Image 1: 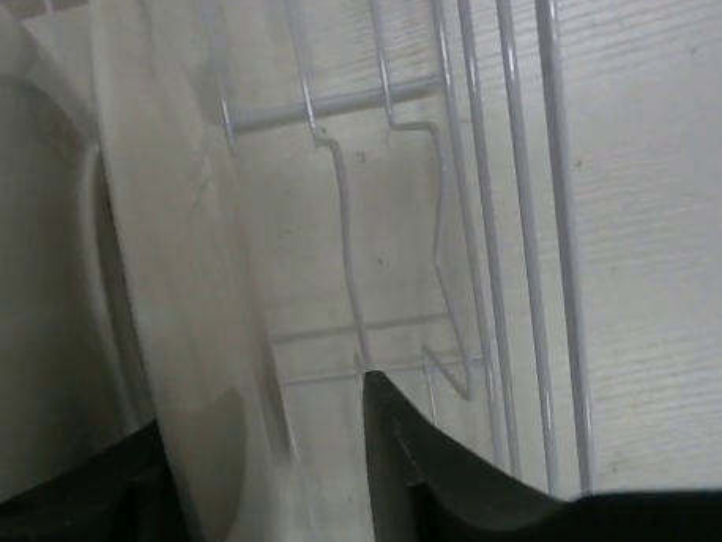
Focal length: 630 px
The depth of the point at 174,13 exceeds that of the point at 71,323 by 129 mm.
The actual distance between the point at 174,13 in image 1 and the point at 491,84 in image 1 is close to 125 mm.
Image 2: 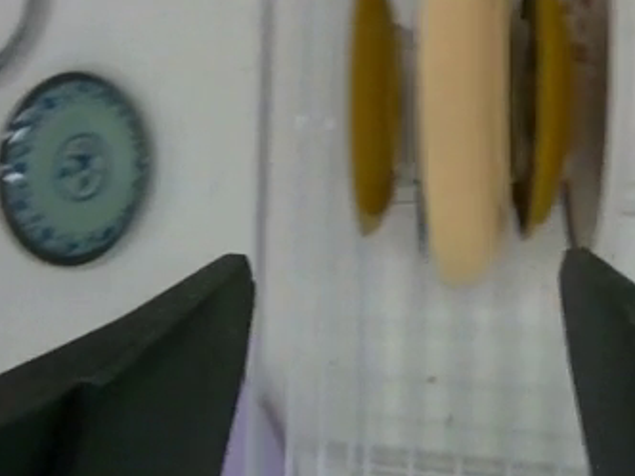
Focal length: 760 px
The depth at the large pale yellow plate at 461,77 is 277 mm.
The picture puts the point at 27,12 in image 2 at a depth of 647 mm.
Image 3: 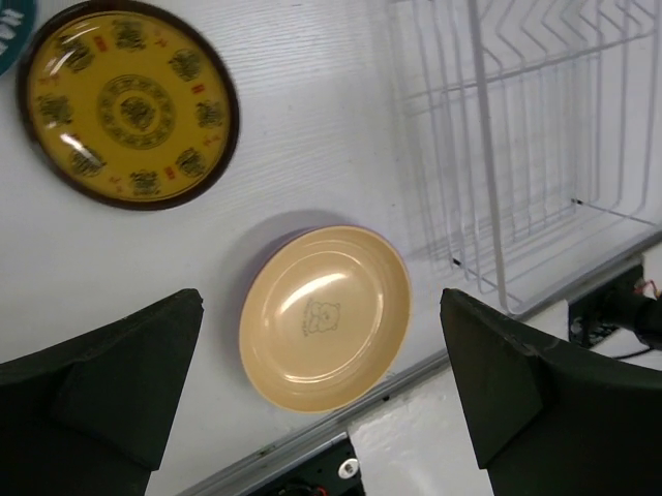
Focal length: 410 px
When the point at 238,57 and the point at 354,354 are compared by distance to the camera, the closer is the point at 238,57.
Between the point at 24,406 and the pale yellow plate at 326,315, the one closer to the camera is the point at 24,406.
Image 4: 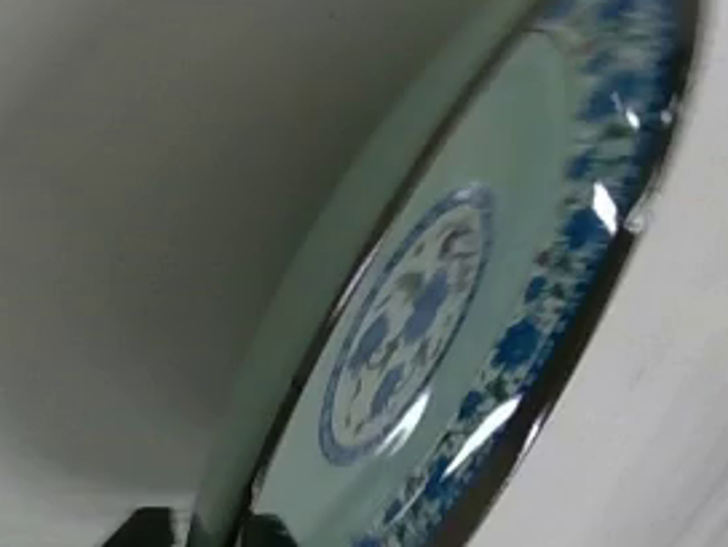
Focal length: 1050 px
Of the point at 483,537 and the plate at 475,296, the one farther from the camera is the point at 483,537.
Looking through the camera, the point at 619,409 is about 298 mm away.
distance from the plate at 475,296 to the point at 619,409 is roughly 107 mm
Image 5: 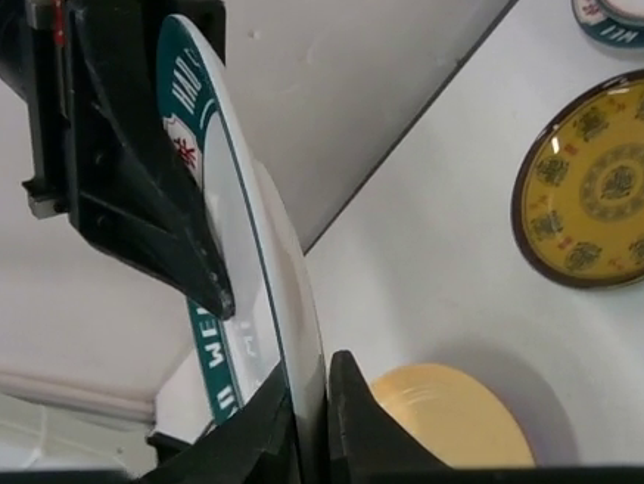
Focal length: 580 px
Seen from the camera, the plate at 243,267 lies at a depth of 213 mm.
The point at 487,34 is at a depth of 599 mm.
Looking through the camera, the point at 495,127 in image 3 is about 489 mm away.
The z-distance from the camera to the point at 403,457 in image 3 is 556 mm.
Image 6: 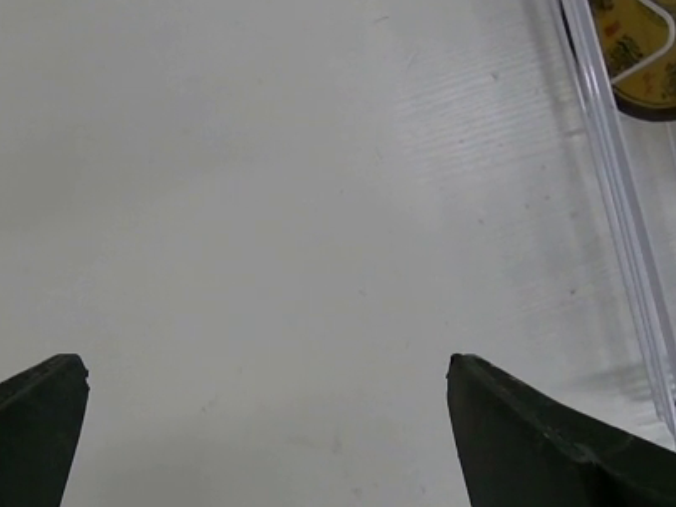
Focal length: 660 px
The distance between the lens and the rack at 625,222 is 427 mm.
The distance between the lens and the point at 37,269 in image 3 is 317 mm.
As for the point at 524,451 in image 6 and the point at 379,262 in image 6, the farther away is the point at 379,262 in image 6.
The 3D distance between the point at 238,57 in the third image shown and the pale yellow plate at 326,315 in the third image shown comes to 261 mm.
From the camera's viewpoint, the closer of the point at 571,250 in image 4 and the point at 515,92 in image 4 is the point at 515,92 in image 4.
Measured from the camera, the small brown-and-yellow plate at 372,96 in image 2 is 363 mm away.
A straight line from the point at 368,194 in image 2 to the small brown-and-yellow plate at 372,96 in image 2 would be 50 mm long.
